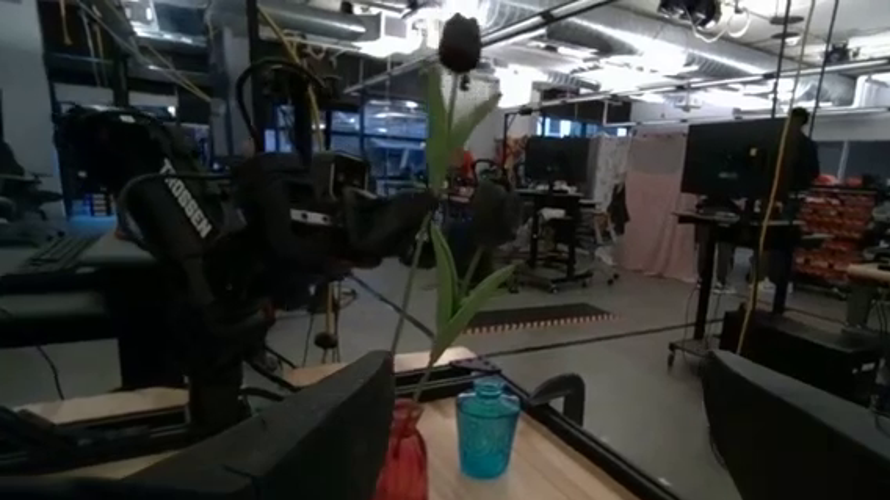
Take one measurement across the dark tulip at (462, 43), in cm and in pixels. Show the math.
Physical size ≈ 3.3 cm
Edge pixels: (441, 39), (481, 47)
Size in the image = √((481 − 441)² + (47 − 39)²) = 41 px
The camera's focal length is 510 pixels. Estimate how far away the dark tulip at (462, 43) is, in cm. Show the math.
Depth = focal length × physical size / size in the image = 510 × 3.3 / 41 = 41.0 cm
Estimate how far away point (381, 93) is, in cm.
518.2
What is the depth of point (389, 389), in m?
0.105
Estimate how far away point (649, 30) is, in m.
4.942
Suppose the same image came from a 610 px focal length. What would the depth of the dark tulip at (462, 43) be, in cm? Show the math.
Depth = focal length × physical size / size in the image = 610 × 3.3 / 41 = 49.1 cm
